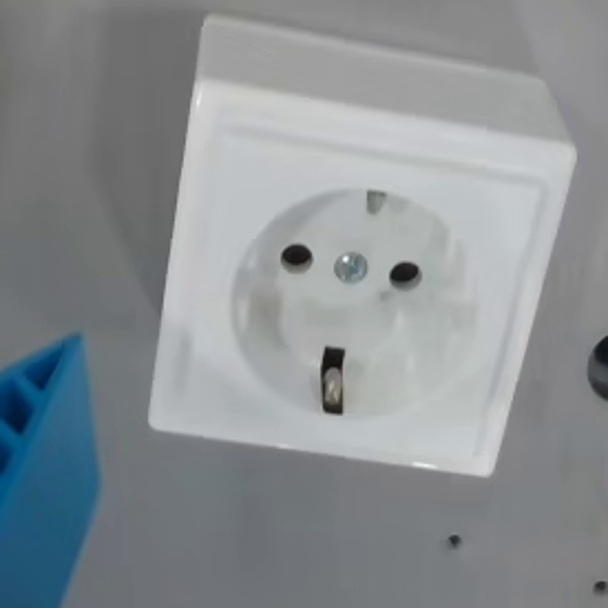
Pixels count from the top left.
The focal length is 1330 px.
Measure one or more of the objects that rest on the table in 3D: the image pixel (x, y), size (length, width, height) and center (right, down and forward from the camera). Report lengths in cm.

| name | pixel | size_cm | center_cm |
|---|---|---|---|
| white power socket | [363, 237] | [6.1, 5.9, 5.1] | [0.8, -1.2, 23.6] |

